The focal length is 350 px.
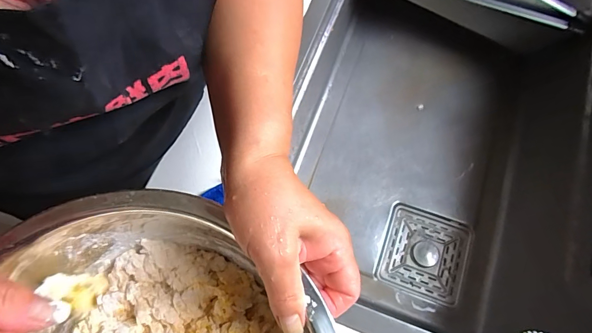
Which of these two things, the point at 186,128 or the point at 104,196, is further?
the point at 186,128

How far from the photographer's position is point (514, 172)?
0.591 meters

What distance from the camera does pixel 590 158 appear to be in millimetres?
424

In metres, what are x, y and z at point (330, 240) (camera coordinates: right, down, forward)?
(0.021, 0.046, 0.217)

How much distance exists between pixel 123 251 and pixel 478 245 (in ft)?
1.658

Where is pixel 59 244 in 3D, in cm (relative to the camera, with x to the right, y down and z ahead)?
(-16.5, 5.4, 24.6)

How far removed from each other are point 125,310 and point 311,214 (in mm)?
195

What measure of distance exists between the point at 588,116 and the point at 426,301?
332 mm

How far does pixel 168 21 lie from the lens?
223 mm

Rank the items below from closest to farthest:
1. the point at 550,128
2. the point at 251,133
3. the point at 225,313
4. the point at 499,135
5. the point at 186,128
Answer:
the point at 251,133 → the point at 225,313 → the point at 186,128 → the point at 550,128 → the point at 499,135

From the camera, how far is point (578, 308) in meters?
0.363

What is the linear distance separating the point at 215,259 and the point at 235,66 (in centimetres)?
16.2

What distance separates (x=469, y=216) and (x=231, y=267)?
1.432 ft

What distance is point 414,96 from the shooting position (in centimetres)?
64.5

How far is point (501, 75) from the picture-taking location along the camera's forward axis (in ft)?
2.129

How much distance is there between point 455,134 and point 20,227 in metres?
0.636

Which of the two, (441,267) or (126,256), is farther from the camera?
(441,267)

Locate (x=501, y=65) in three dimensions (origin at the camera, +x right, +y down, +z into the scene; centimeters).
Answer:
(37.9, -18.6, 64.7)

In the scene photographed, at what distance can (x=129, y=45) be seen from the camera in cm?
21.2

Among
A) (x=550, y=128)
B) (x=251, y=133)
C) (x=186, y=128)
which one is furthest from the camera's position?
(x=550, y=128)

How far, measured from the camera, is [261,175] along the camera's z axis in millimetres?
214

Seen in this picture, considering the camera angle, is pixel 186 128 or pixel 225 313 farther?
pixel 186 128

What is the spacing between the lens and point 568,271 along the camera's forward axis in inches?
15.31
